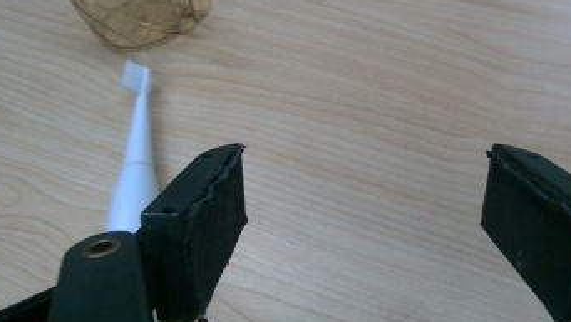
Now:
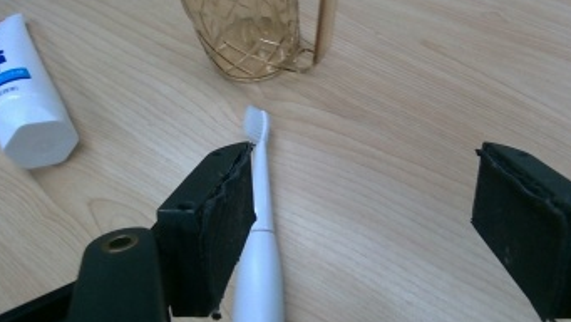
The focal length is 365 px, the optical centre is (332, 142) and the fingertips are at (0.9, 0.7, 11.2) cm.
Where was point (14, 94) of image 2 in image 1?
out of view
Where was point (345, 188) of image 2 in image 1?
[232, 125]
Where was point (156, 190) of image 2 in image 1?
[34, 154]
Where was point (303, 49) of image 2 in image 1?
[189, 15]
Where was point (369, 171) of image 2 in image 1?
[254, 108]
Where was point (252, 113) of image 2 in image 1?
[130, 67]
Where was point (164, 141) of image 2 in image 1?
[47, 112]
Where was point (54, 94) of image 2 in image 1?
out of view
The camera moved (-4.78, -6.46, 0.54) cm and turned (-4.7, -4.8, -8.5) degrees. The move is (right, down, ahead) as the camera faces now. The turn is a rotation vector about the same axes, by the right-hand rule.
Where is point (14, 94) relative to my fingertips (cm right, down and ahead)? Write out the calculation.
Same point in image 1: out of view, so can't triangulate
Depth ≈ 21.6 cm
Right of the camera ≈ -19.0 cm
Down from the camera ≈ -2.8 cm
Offset = (right, down, depth) - fingertips = (-19.0, -2.8, 21.6) - (0.9, 0.7, 11.2) = (-19.9, -3.5, 10.4) cm
Between the fingers? no
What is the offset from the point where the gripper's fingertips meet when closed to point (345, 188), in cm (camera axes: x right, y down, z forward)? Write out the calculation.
Same point in image 1: (232, 125)
Lens distortion: small
Without the rotation = (232, 125) rotated by (4.7, 4.8, 8.5) degrees = (269, 83)
Parallax in y = 83 - 188 = -105 px
Pixels from centre = 83 - 142 = -59 px
Depth = (focal length · move down - pixels from centre · move ahead) / parallax = (365 · (-6.46) - (-59) · 0.54) / (-105) = (-2357.9 - (-31.86)) / (-105) = -2326.04 / (-105) = 22.2 cm
Right of the camera = (x - centre x) · depth / focal length = (345 - 332) · 22.2 / 365 = 0.8 cm
Down from the camera = (y - centre y) · depth / focal length = (188 - 142) · 22.2 / 365 = 2.8 cm
Offset = (right, down, depth) - fingertips = (0.8, 2.8, 22.2) - (0.9, 0.7, 11.2) = (-0.1, 2.1, 11.0) cm
Between the fingers? no
